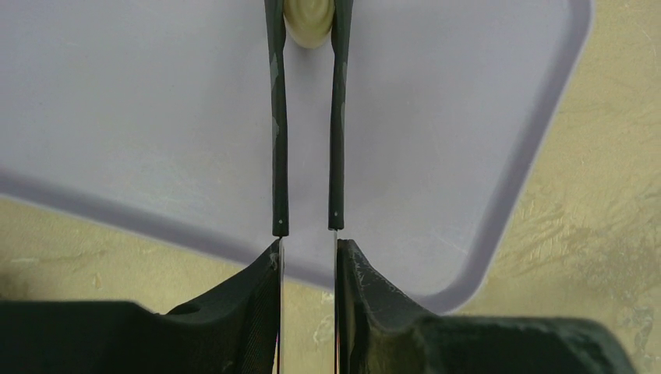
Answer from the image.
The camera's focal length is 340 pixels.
From where the camera is, is the point at <158, 230> the more distant one compared to the point at <606, 60>? (yes/no)
Answer:
No
Depth of the lavender tray at <118, 117> from the viewer?
Answer:
17 centimetres
Find the real distance, not the image one, between the point at <644, 176> and the lavender tray at <118, 117>.
Answer:
33 centimetres
Please tell me the depth of the point at <518, 29> as seen from the camera.
Answer:
19 centimetres
Let me know the depth of the point at <206, 289>.
Answer:
19 centimetres
The point at <168, 46> or the point at <610, 168>: which one is nearer the camera?
Answer:
The point at <168, 46>
I need the actual distance from the point at <518, 29> to the point at <168, 46>, not the on-screen one.
Answer:
19 centimetres
Give an estimate of the distance between the point at <206, 289> and the point at <158, 230>.
Answer:
4 centimetres
